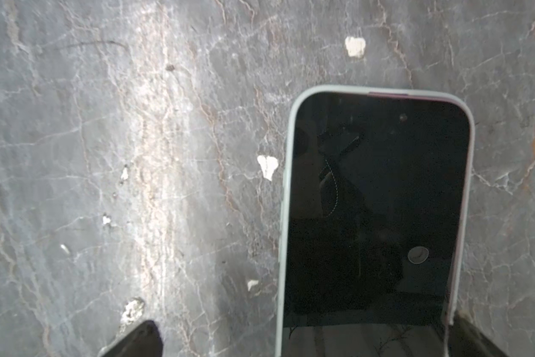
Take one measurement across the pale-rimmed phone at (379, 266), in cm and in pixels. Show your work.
Actual size ~ 7.6 cm
Edge pixels: (279, 260), (460, 272)
Size in the image = sqrt((460 - 279)**2 + (272 - 260)**2) = 181 px
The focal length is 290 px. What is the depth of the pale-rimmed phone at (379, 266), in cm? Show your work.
Distance = focal length * actual size / size in the image = 290 * 7.6 / 181 = 12.2 cm
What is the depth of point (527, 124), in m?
0.13
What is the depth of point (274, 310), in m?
0.13
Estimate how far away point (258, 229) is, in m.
0.13
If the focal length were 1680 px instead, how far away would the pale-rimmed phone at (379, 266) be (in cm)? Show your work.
Distance = focal length * actual size / size in the image = 1680 * 7.6 / 181 = 70.5 cm
